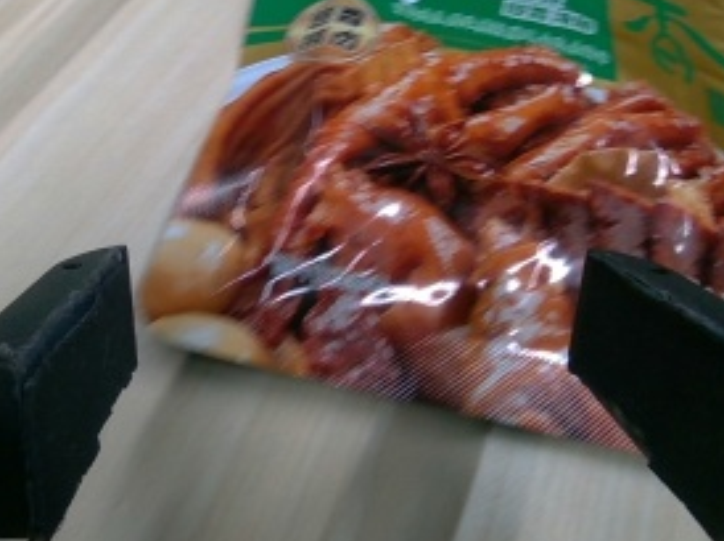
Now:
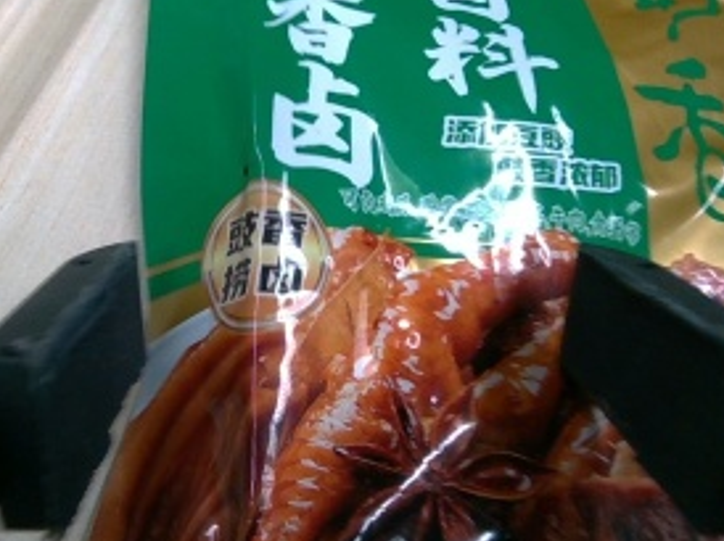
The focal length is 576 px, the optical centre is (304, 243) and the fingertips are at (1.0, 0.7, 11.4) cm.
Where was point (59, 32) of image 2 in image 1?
out of view
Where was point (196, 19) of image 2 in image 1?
out of view
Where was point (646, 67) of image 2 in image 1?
out of view
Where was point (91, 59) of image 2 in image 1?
out of view
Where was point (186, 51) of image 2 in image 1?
out of view
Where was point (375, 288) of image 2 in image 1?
[406, 57]
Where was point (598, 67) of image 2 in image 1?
out of view
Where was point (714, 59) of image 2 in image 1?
out of view
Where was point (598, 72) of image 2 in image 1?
out of view
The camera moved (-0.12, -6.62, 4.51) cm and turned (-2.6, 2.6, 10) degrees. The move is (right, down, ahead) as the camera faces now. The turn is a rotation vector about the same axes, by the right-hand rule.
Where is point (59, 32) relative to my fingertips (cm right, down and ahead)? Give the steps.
Match in image 1: out of view, so can't triangulate
Estimated depth ≈ 13.5 cm
Right of the camera = (x - centre x) * depth / focal length = (59 - 304) * 13.5 / 576 = -5.7 cm
Down from the camera = (y - centre y) * depth / focal length = (32 - 243) * 13.5 / 576 = -4.9 cm
Offset = (right, down, depth) - fingertips = (-5.7, -4.9, 13.5) - (1.0, 0.7, 11.4) = (-6.7, -5.6, 2.1) cm
Between the fingers? no
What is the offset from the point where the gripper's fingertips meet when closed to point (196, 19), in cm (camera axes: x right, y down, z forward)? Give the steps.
Match in image 1: out of view, so can't triangulate
Estimated depth ≈ 12.4 cm
Right of the camera = (x - centre x) * depth / focal length = (196 - 304) * 12.4 / 576 = -2.3 cm
Down from the camera = (y - centre y) * depth / focal length = (19 - 243) * 12.4 / 576 = -4.8 cm
Offset = (right, down, depth) - fingertips = (-2.3, -4.8, 12.4) - (1.0, 0.7, 11.4) = (-3.3, -5.5, 1.0) cm
Between the fingers? no
